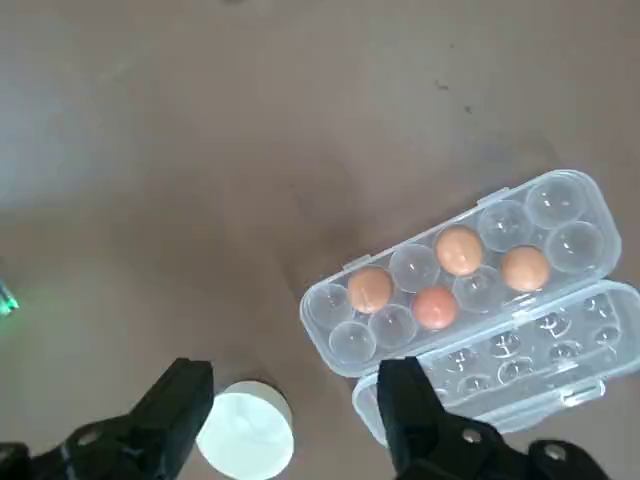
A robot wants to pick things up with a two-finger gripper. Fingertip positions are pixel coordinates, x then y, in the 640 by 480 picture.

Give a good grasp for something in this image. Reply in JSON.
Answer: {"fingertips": [[431, 270], [482, 226]]}

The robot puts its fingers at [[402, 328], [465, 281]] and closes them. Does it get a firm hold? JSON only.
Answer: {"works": true}

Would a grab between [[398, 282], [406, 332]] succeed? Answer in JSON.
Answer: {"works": false, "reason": "misses"}

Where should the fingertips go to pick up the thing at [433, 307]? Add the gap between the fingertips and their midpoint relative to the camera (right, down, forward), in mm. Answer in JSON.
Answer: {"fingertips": [[412, 282], [456, 328]], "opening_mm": 70, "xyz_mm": [113, 62, 391]}

